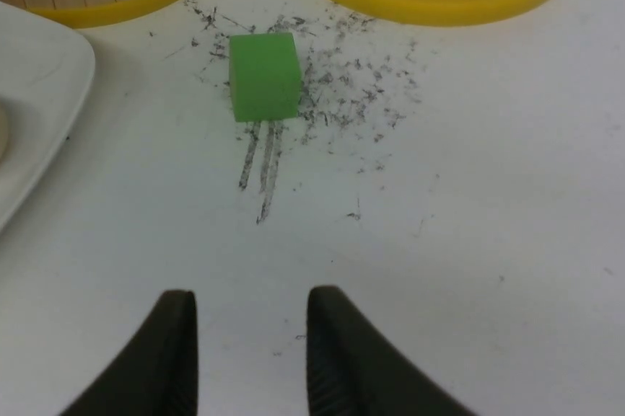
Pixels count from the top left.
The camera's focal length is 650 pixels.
Side to side, the width of the cube at (265, 76) is about 3.7 centimetres.
The cube at (265, 76) is at a depth of 33.9 centimetres.
